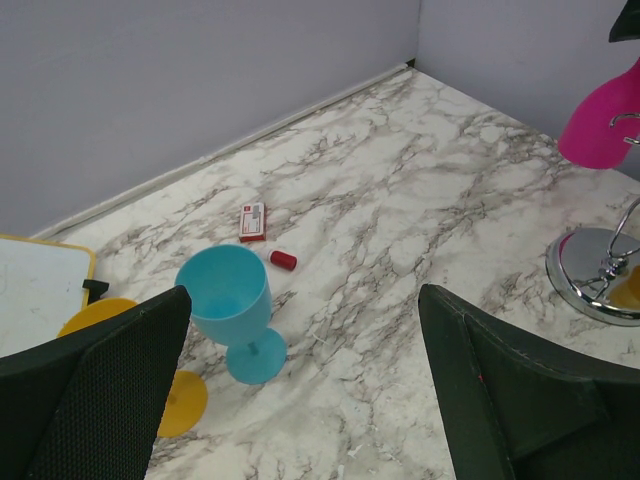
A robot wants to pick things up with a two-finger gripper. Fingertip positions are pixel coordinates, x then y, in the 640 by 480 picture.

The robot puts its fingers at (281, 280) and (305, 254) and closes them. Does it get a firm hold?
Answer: Yes

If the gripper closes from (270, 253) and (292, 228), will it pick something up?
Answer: No

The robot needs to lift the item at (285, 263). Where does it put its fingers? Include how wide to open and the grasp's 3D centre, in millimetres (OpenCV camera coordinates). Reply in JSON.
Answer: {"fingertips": [[272, 272], [287, 252]], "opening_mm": 40, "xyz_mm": [-62, 24, 561]}

